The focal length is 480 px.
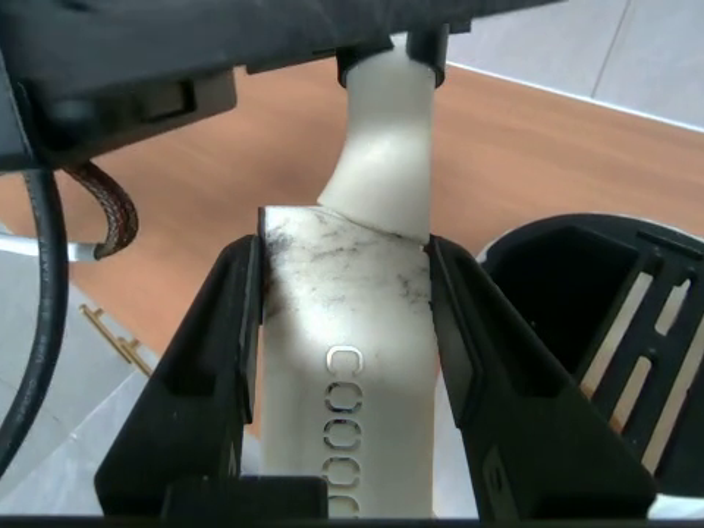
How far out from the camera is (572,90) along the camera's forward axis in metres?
0.669

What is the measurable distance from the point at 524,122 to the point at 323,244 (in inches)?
24.06

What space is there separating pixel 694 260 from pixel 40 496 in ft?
4.861

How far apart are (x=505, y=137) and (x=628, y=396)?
489mm

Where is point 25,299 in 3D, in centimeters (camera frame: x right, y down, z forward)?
(-67.9, 7.5, 93.4)

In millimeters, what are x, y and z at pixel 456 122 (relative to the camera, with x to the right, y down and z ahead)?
(144, -199, 687)

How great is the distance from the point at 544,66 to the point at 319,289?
0.657 metres

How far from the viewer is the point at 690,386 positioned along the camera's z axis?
0.750ft

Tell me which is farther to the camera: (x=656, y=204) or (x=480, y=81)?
(x=480, y=81)

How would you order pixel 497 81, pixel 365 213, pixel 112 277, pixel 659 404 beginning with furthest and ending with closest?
pixel 497 81
pixel 112 277
pixel 659 404
pixel 365 213

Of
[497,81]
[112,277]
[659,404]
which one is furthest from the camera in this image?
[497,81]

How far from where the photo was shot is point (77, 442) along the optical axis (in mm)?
1238

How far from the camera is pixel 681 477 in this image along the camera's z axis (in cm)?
20.3

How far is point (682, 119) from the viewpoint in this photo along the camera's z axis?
23.99 inches

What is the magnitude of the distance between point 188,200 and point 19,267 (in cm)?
51.8

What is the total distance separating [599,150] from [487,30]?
0.223 m

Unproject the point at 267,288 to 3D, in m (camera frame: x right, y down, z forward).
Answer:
(-0.025, 0.007, 0.137)

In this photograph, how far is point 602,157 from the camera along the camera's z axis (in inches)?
24.31

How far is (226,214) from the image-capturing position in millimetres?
615

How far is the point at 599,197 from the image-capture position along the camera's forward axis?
0.585m

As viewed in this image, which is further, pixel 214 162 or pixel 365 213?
pixel 214 162

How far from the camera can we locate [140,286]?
544mm

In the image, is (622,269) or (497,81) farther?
(497,81)
